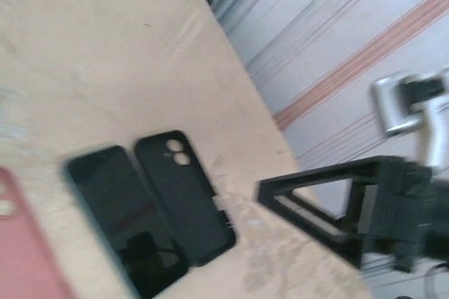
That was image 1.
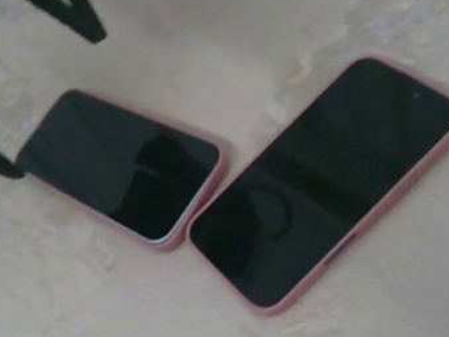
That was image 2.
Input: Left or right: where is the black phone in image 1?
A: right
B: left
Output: B
